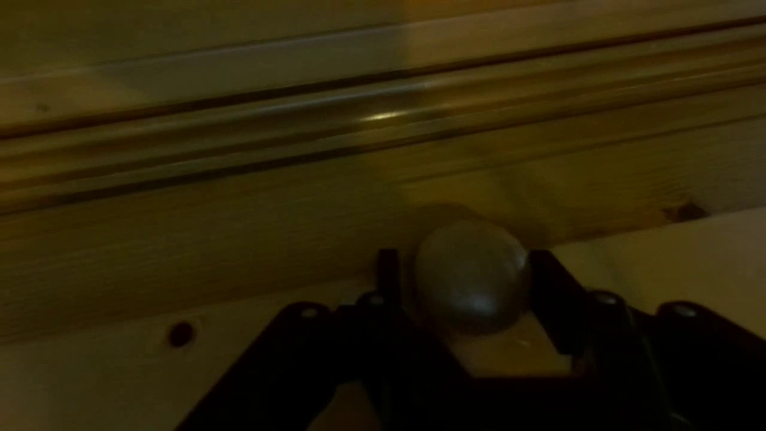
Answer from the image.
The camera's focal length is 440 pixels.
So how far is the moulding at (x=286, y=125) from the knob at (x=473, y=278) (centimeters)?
That's roughly 11.1 centimeters.
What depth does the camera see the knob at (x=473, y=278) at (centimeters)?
Close to 15.4 centimeters.
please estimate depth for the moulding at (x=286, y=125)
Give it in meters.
It's roughly 0.203 meters from the lens.
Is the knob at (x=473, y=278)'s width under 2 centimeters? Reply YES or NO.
NO
